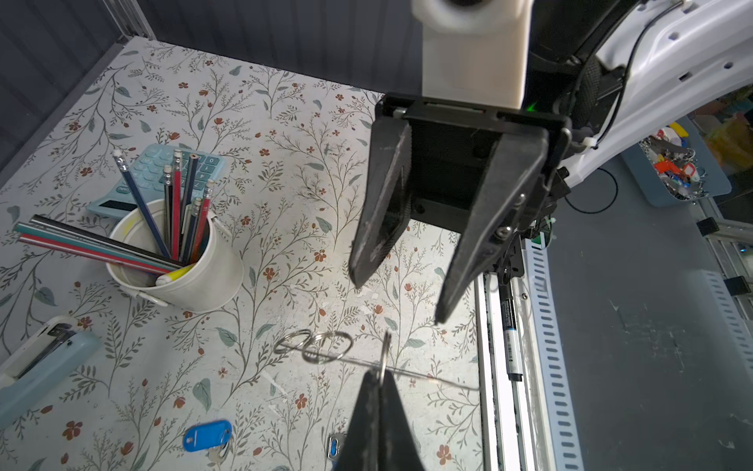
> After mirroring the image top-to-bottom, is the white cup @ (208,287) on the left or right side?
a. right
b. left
b
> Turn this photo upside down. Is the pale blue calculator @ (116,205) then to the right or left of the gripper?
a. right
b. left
a
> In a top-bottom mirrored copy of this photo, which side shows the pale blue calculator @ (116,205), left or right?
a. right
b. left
b
